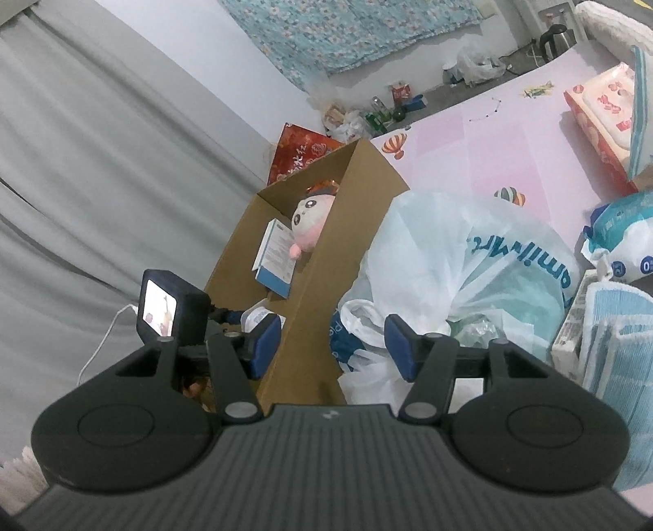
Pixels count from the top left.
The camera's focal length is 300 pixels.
From this vantage point, how far off is the pink mat at pixel <490, 139>?
a. 40cm
b. 60cm
Answer: a. 40cm
In this image, is the plush at pixel <308, 223> over 80cm away from the camera?
a. No
b. Yes
Answer: a. No
What's the camera's distance to pixel <195, 246>?
a. 15cm
b. 70cm
c. 151cm
d. 33cm
Answer: c. 151cm
How far does the camera sit from pixel <205, 217>?
a. 155cm
b. 101cm
Answer: a. 155cm
